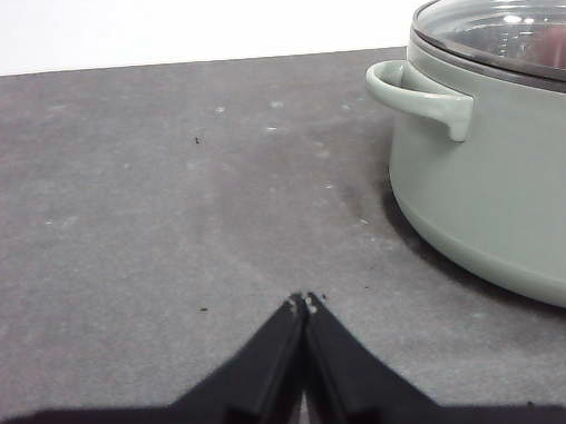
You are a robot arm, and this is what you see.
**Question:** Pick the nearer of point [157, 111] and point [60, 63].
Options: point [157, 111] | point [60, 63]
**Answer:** point [157, 111]

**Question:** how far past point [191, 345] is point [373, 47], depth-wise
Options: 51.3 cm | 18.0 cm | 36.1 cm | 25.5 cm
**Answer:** 51.3 cm

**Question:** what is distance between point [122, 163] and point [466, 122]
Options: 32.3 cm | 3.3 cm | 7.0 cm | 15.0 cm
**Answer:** 32.3 cm

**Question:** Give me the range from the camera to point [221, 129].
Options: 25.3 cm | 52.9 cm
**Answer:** 52.9 cm

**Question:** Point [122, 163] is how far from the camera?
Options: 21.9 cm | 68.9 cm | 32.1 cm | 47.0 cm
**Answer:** 47.0 cm

